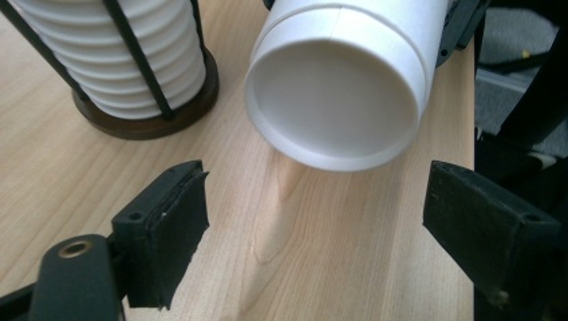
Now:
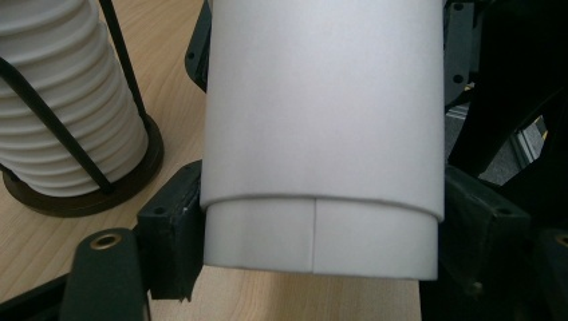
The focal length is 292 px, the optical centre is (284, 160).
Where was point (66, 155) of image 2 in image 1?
[135, 74]
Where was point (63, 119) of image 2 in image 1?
[137, 34]
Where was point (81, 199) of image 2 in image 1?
[143, 123]
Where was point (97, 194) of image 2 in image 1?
[158, 119]
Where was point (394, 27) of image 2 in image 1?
out of view
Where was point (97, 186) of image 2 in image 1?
[159, 111]
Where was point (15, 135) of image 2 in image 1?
[91, 47]
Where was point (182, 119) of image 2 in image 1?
[237, 54]
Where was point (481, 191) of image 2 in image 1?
on the gripper
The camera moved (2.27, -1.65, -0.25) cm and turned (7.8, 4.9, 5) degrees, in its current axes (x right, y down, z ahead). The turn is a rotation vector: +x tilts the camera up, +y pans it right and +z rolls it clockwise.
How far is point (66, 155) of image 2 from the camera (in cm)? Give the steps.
In image 1: (135, 74)
Lens distortion: small
With the camera's turn undone = (135, 74) rotated by (-7.8, -4.9, -5) degrees = (101, 127)
Shift in x = 101 - 66 = 35 px
Pixels from centre = 101 - 284 = -183 px
Depth = (focal length * move right - pixels from centre * move ahead) / shift = (292 * 2.27 - (-183) * (-0.25)) / 35 = (662.84 - 45.75) / 35 = 617.09 / 35 = 17.6 cm
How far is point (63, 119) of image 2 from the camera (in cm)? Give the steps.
In image 1: (137, 34)
Lens distortion: small
With the camera's turn undone = (137, 34) rotated by (-7.8, -4.9, -5) degrees = (103, 88)
Shift in x = 103 - 63 = 40 px
Pixels from centre = 103 - 284 = -181 px
Depth = (focal length * move right - pixels from centre * move ahead) / shift = (292 * 2.27 - (-181) * (-0.25)) / 40 = (662.84 - 45.25) / 40 = 617.59 / 40 = 15.4 cm
